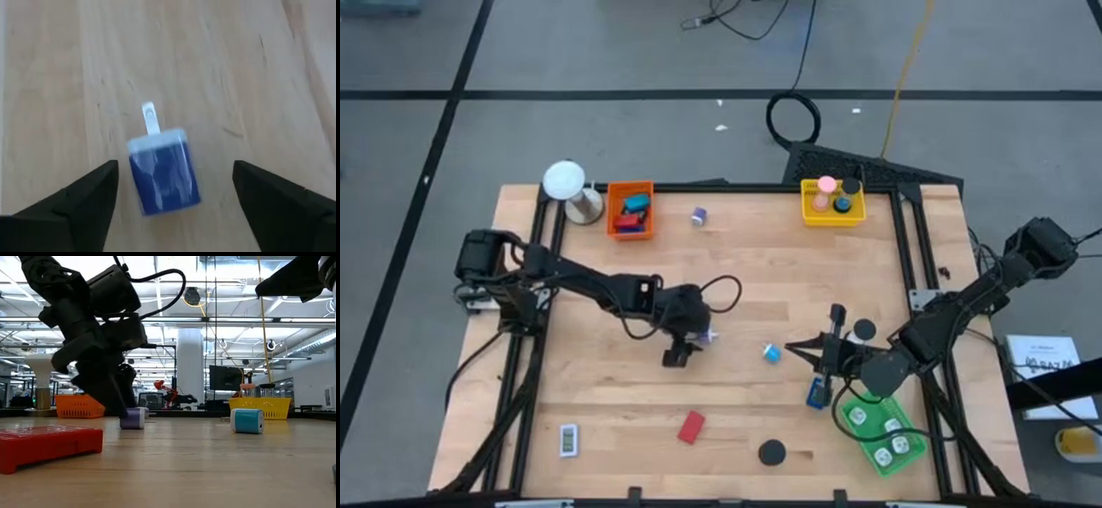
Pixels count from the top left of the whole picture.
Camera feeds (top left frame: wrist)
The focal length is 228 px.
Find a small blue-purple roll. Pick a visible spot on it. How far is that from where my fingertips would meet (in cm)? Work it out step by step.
Where the fingertips would meet: at (175, 168), depth ~ 11.0 cm
Small blue-purple roll: at (164, 171), depth ~ 10.1 cm
Forward = object depth - fingertip depth = 10.1 - 11.0 = -0.9 cm
Right of the fingertips ~ -0.6 cm
Down from the fingertips ~ 0.0 cm
Straight-line distance = sqrt(forward**2 + right**2 + down**2) = sqrt((-0.9)**2 + (-0.6)**2 + 0.0**2) = 1.1 cm
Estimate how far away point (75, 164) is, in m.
0.125
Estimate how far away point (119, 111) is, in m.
0.133
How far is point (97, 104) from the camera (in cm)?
13.4
